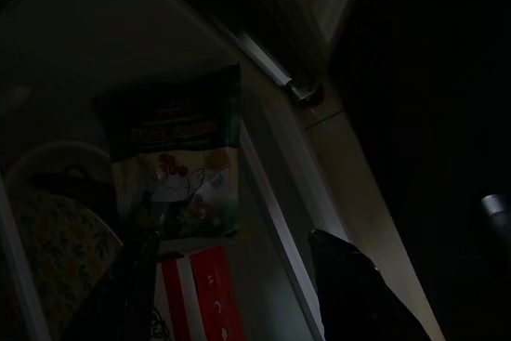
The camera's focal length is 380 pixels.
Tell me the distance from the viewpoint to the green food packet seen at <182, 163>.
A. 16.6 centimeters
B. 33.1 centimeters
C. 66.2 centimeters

B.

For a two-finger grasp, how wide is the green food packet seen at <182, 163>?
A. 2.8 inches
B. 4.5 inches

B.

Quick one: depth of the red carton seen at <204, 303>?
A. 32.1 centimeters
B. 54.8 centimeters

A.

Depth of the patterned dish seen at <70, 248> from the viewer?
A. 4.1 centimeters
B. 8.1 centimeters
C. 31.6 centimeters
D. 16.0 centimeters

C.

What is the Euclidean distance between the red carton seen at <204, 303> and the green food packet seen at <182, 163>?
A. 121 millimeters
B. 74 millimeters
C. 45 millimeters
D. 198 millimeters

A.

